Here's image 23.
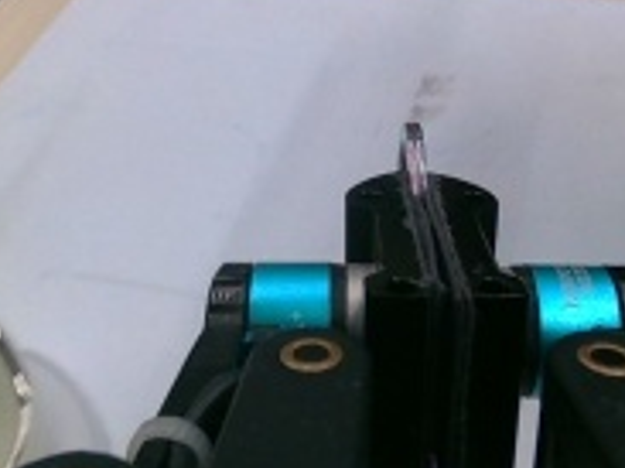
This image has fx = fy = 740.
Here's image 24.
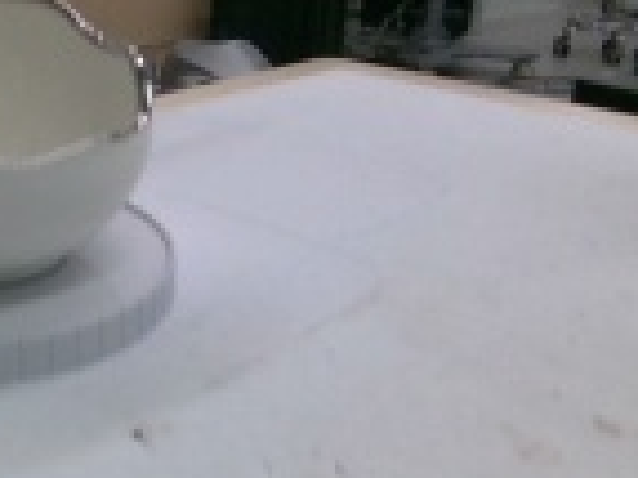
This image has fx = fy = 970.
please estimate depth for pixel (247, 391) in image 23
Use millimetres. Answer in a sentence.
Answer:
The range from the camera to pixel (247, 391) in image 23 is 69 millimetres.
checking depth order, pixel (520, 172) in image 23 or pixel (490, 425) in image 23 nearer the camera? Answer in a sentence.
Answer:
Comparing pixel (520, 172) in image 23 with pixel (490, 425) in image 23, the nearer to the camera is pixel (490, 425) in image 23.
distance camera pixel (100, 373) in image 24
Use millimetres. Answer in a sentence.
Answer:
The distance from the camera to pixel (100, 373) in image 24 comes out to 315 millimetres.
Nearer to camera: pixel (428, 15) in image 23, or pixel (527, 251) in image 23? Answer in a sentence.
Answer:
The nearer to the camera, of pixel (428, 15) in image 23 and pixel (527, 251) in image 23, is pixel (527, 251) in image 23.
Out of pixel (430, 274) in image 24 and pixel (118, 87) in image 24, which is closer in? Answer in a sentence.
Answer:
Between pixel (430, 274) in image 24 and pixel (118, 87) in image 24, the one closer to the camera is pixel (118, 87) in image 24.
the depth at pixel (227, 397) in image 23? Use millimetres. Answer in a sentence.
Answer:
Pixel (227, 397) in image 23 is at a depth of 77 millimetres.
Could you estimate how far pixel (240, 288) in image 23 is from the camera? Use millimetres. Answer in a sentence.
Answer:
The camera is separated from pixel (240, 288) in image 23 by 91 millimetres.
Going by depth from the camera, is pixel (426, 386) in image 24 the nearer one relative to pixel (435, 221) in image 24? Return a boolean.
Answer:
True
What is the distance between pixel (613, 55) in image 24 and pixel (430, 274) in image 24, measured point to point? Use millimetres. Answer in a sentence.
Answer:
The vector from pixel (613, 55) in image 24 to pixel (430, 274) in image 24 has a length of 3953 millimetres.
